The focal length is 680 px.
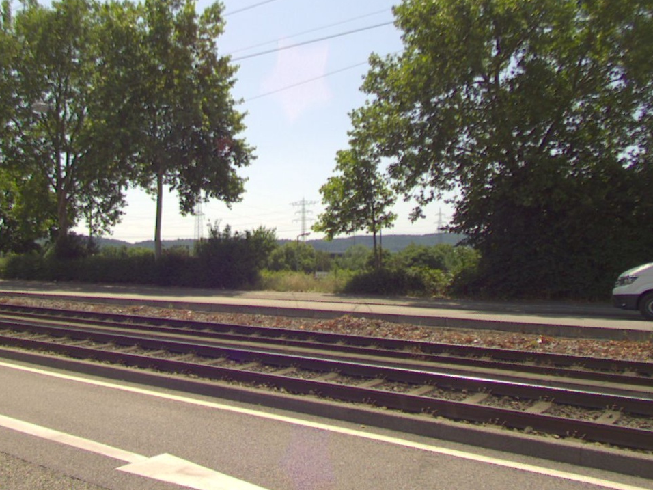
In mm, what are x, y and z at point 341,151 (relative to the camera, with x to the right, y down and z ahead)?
(577, -4158, 31473)

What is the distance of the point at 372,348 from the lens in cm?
1218

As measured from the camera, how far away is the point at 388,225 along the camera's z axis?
3065 centimetres

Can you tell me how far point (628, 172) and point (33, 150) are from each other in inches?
1188

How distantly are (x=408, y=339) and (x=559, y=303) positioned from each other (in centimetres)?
1431

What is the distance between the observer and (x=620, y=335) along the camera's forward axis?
12.0m

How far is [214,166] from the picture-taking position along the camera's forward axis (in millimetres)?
34575

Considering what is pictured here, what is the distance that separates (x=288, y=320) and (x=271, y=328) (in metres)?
0.49

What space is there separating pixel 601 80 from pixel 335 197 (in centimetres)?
1064

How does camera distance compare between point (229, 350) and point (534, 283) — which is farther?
point (534, 283)

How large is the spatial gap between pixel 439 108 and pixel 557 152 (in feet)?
20.4

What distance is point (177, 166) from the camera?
34281 mm

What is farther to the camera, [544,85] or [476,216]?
[476,216]

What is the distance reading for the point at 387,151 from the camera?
3003 centimetres

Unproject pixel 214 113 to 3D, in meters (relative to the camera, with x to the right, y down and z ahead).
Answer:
(-5.68, -6.43, 33.88)

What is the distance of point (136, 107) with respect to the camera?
113ft

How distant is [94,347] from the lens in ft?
37.3

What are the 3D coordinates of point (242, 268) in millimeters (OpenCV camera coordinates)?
(-4081, 1126, 32863)

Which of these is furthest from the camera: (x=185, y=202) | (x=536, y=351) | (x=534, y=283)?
(x=185, y=202)

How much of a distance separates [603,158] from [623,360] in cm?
1717

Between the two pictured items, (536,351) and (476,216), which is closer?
(536,351)

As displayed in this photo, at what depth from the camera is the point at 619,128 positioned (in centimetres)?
2947

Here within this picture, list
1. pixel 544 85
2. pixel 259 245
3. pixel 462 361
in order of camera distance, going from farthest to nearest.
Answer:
pixel 259 245 → pixel 544 85 → pixel 462 361
